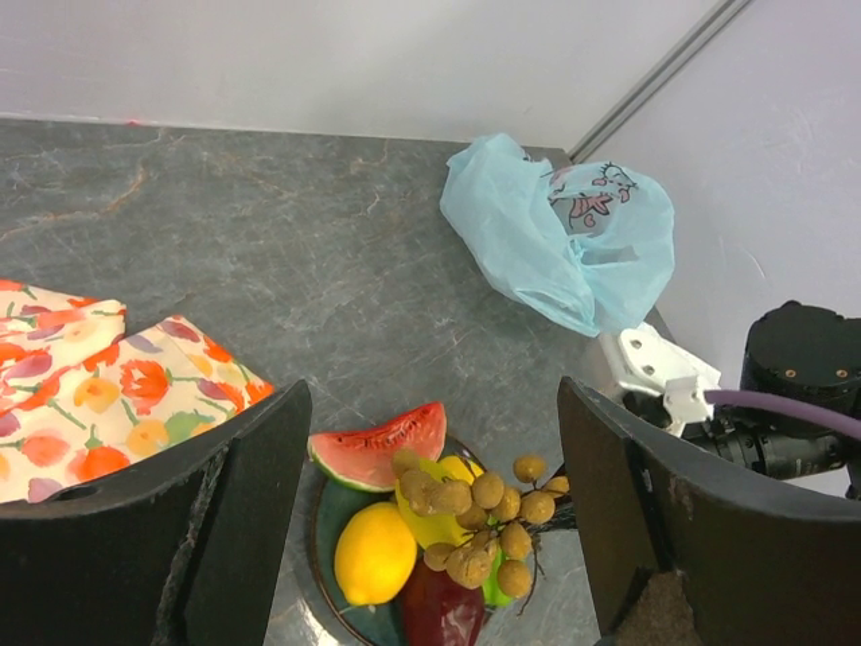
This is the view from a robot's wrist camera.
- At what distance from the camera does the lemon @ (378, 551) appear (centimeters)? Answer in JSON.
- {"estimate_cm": 43.0}
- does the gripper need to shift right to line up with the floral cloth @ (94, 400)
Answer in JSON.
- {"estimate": false}
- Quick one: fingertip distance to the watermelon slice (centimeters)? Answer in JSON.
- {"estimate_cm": 34.4}
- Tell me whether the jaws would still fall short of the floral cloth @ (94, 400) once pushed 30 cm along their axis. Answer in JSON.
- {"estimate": false}
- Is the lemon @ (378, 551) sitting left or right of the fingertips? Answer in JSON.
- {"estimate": "left"}
